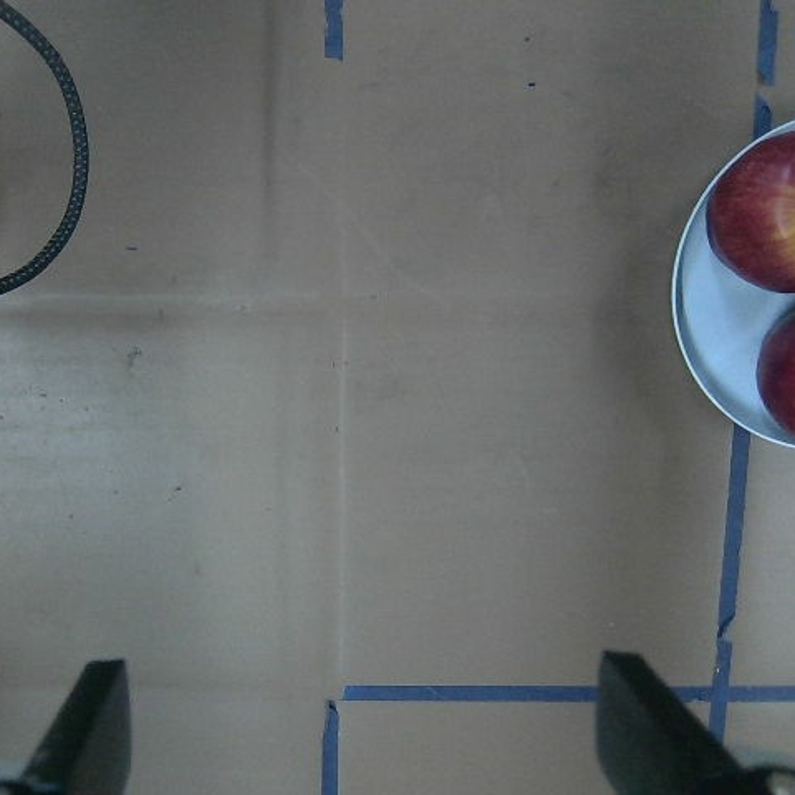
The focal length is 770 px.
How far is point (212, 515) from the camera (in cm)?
45.6
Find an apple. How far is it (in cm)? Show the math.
Pixel: (767, 211)
Edges: (767, 138), (767, 289)
Apparent size = 289 - 138 = 151 px
Real size: about 7.2 cm
Depth = focal length * real size / apparent size = 770 * 7.2 / 151 = 36.7 cm
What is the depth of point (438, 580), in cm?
45.9
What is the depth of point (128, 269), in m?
0.437
